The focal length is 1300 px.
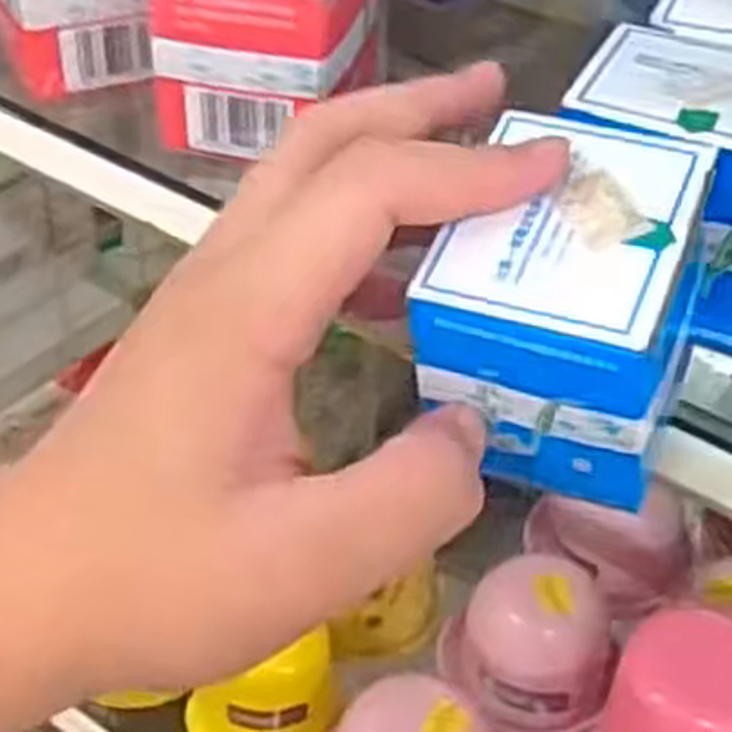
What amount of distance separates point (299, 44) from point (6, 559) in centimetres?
17.6

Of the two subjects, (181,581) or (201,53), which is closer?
(181,581)

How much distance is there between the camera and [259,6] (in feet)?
1.227

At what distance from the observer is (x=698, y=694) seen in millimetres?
553

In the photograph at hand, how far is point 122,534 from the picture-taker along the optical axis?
26.6 centimetres

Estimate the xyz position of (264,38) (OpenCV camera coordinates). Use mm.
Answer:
(-29, -94, 376)

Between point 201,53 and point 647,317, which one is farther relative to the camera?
point 201,53

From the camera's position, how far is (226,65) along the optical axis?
38.4cm

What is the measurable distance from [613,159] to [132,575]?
139 mm

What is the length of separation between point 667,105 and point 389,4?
0.209 meters

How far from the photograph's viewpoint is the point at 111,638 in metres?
0.267

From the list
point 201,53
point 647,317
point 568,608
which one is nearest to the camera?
point 647,317

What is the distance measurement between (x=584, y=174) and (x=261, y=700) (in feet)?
1.305

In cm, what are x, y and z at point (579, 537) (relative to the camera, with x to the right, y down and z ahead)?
(11.7, 9.4, 71.3)

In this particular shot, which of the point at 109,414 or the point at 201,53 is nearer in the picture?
the point at 109,414

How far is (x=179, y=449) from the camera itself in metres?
0.268

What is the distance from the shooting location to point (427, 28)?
0.509m

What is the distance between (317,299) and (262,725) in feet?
1.337

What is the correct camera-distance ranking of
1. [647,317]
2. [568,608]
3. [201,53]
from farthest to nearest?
[568,608] → [201,53] → [647,317]

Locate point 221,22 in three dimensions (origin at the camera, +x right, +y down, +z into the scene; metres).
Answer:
(-0.041, -0.099, 0.376)

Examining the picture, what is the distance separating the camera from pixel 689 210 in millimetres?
282

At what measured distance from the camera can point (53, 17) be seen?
41.4 cm

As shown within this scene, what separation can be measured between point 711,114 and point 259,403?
134 millimetres
